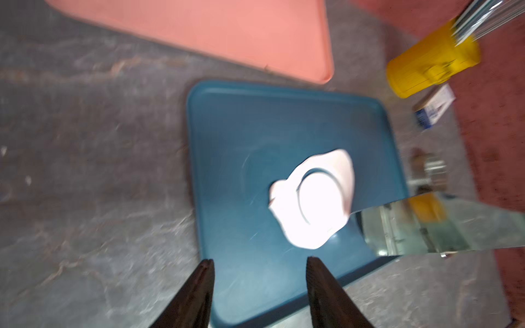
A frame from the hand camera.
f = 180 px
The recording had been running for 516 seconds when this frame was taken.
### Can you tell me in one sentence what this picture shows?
A black two-fingered gripper is above a dark, mottled tabletop holding a blue tray with a white object on it, with a pinkish tray, a yellow cup and a shiny metal object nearby.

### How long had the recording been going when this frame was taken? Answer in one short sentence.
It had been running for 516 seconds.

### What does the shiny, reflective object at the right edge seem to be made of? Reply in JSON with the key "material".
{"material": "metal"}

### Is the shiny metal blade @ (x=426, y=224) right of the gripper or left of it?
right

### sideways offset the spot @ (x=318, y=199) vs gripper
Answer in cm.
right by 8.1 centimetres

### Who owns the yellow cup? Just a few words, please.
Can't tell from the photo.

